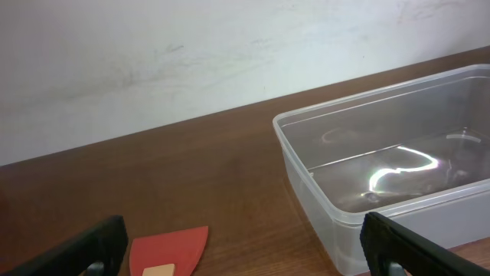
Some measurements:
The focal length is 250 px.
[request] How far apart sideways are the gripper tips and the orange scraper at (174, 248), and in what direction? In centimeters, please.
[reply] left 8.4 centimeters
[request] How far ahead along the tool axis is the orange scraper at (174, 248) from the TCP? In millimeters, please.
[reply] 133 millimeters
